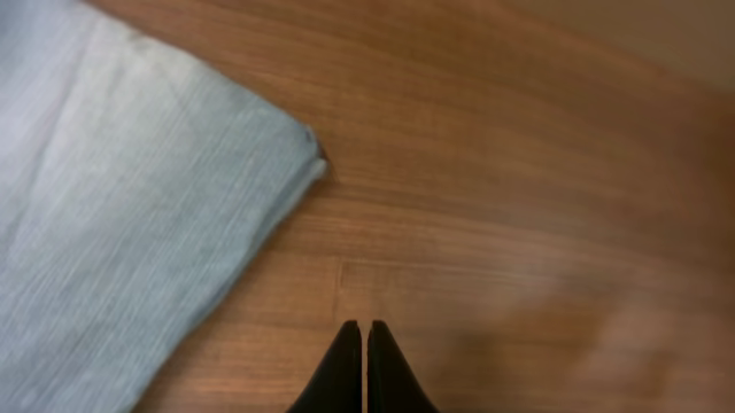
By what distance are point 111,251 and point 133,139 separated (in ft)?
0.250

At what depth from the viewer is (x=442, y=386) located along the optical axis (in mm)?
289

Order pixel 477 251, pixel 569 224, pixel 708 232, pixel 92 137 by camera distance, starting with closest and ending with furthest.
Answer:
pixel 92 137 < pixel 477 251 < pixel 569 224 < pixel 708 232

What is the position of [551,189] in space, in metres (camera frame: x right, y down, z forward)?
(0.176, -0.017, 0.357)

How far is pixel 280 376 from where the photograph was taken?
25.4cm

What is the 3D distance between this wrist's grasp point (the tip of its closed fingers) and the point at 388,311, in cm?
19.7

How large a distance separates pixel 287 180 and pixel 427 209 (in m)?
0.116

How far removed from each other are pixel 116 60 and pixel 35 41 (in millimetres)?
46

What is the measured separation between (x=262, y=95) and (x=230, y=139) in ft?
0.141

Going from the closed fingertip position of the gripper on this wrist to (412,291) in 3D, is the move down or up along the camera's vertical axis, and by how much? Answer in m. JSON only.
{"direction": "down", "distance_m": 0.033}

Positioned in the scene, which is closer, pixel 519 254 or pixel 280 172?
pixel 280 172

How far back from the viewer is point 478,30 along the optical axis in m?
0.361

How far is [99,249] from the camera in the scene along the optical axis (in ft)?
0.765

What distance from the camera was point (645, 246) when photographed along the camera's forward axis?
0.383m

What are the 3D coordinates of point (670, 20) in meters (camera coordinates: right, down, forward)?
(0.311, -0.193, 0.380)

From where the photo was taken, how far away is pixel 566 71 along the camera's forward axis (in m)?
0.390

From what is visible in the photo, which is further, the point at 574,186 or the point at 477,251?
the point at 574,186

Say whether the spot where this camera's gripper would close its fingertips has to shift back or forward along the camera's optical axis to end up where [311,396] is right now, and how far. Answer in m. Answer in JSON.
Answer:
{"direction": "back", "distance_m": 0.035}

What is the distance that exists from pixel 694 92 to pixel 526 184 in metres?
0.298

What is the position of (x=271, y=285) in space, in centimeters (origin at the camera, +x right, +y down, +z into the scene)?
(-6.8, 5.5, 26.2)

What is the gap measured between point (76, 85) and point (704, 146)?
629 millimetres

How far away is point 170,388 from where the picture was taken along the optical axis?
0.233 metres

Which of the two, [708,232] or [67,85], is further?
[708,232]

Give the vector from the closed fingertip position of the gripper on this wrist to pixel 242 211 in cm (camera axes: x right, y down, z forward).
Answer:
(-8.8, -3.1, 16.7)

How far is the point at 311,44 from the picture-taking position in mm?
304

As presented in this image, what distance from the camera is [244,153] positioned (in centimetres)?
27.1

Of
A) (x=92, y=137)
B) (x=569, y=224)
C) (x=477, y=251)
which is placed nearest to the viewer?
(x=92, y=137)
